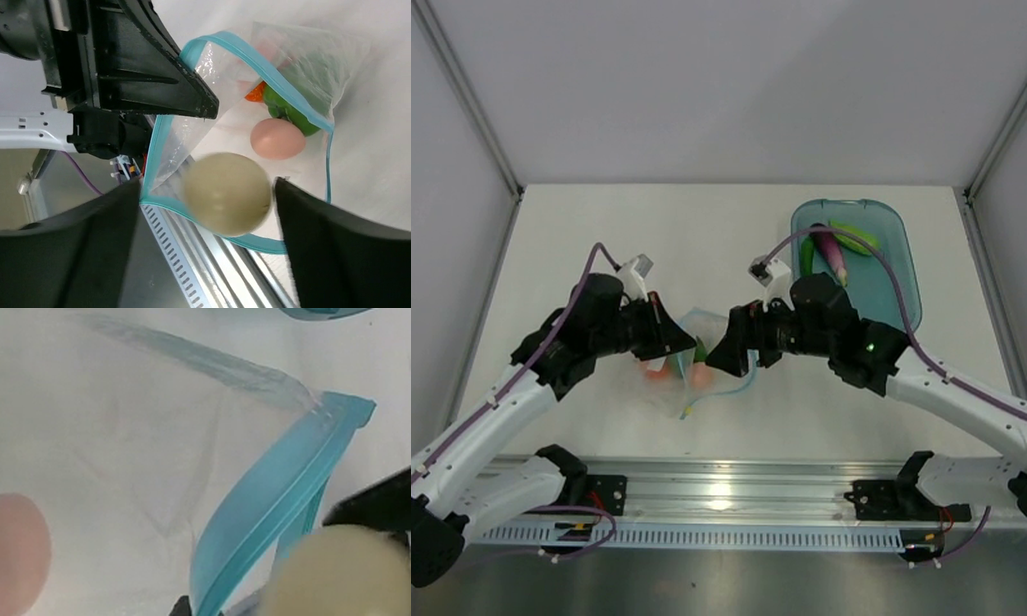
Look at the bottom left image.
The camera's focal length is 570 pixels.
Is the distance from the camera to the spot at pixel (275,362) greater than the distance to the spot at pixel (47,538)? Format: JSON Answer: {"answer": true}
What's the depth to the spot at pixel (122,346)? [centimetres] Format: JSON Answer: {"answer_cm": 37.5}
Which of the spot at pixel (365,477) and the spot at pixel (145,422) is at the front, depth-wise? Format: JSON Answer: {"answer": "spot at pixel (145,422)"}
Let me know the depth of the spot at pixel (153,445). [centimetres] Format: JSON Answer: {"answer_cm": 39.1}
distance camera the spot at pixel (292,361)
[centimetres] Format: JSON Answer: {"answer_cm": 50.3}
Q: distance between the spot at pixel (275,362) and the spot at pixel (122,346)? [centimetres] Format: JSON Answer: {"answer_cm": 15.6}
